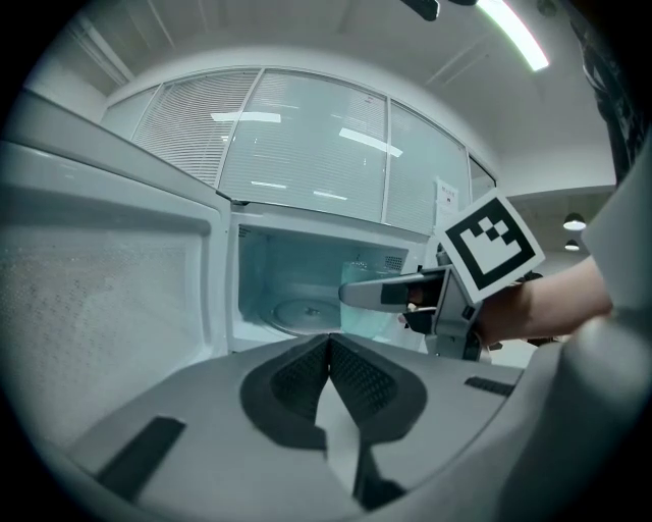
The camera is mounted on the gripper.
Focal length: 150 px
Give me the depth of the spot at pixel x=295, y=181.
A) 33 inches
B) 66 inches
A
Give me the depth of the spot at pixel x=422, y=224.
A) 71 inches
B) 118 inches
C) 42 inches
C
Give me the depth of the spot at pixel x=301, y=220.
A) 17 inches
B) 34 inches
C) 8 inches
C
Give me the depth of the spot at pixel x=454, y=162.
A) 301 inches
B) 44 inches
C) 84 inches
D) 159 inches
B
Give me the depth of the spot at pixel x=467, y=222.
A) 5 inches
B) 4 inches
B
